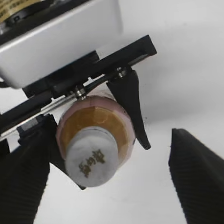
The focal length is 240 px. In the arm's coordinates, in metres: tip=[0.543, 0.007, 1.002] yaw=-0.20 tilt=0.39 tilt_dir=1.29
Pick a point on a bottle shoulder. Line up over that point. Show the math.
Bottle shoulder: at (97, 119)
Spot straight below the gripper: (109, 141)
Offset right in the picture ~ -0.007 m
Offset up in the picture ~ 0.008 m
Picture right, in the arm's axes = (cos(yaw), sin(yaw)) = (cos(-0.20), sin(-0.20)) = (0.980, -0.199)
Picture up, in the arm's axes = (-sin(yaw), cos(yaw)) = (0.199, 0.980)
Move = offset right * picture right + offset up * picture up = -0.007 * (0.980, -0.199) + 0.008 * (0.199, 0.980) = (-0.005, 0.009) m
Target = tip + move = (0.543, 0.007) + (-0.005, 0.009) = (0.538, 0.016) m
Length of the move = sqrt((-0.005)**2 + 0.009**2) = 0.010 m
Lined up to begin with (within 0.02 m)? 0.010 < 0.02, so yes
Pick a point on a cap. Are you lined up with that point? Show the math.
Cap: at (91, 161)
Spot straight below the gripper: (109, 141)
Offset right in the picture ~ -0.010 m
Offset up in the picture ~ -0.011 m
Picture right, in the arm's axes = (cos(yaw), sin(yaw)) = (cos(-0.20), sin(-0.20)) = (0.980, -0.199)
Picture up, in the arm's axes = (-sin(yaw), cos(yaw)) = (0.199, 0.980)
Move = offset right * picture right + offset up * picture up = -0.010 * (0.980, -0.199) + (-0.011) * (0.199, 0.980) = (-0.012, -0.009) m
Target = tip + move = (0.543, 0.007) + (-0.012, -0.009) = (0.531, -0.002) m
Length of the move = sqrt((-0.012)**2 + (-0.009)**2) = 0.015 m
Lined up (within 0.02 m)? 0.015 < 0.02, so yes
